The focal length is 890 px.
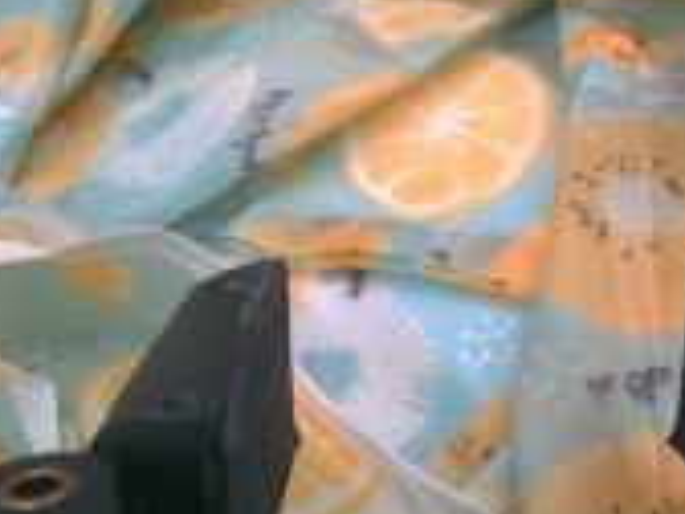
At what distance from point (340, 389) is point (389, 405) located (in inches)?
0.42

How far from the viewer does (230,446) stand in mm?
76

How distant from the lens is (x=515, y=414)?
0.459 ft

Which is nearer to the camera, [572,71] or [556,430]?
[556,430]

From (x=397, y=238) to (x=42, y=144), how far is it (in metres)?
0.093

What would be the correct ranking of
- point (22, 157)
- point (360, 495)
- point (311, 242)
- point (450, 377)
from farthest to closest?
point (22, 157) → point (311, 242) → point (450, 377) → point (360, 495)

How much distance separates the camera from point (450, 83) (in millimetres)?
195

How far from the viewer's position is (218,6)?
0.774 feet

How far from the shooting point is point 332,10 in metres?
0.214

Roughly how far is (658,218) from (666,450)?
4.1cm

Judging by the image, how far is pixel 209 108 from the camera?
0.200 meters

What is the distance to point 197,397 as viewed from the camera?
0.252ft

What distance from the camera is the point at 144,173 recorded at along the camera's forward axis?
0.193 metres

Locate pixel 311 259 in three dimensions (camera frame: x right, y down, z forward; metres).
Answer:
(-0.006, 0.001, 0.184)

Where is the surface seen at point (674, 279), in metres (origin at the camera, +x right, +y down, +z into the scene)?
(0.055, 0.004, 0.140)

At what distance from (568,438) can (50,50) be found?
5.92 inches

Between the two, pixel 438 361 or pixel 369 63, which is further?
pixel 369 63

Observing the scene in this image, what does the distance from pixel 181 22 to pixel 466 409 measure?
0.135 meters

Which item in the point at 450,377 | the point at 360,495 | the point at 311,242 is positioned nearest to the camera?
the point at 360,495

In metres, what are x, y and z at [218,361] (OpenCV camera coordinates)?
(-0.011, 0.010, 0.083)

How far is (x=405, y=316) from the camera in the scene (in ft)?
0.561

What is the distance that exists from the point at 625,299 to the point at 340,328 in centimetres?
5.8

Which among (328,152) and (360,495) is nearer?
(360,495)
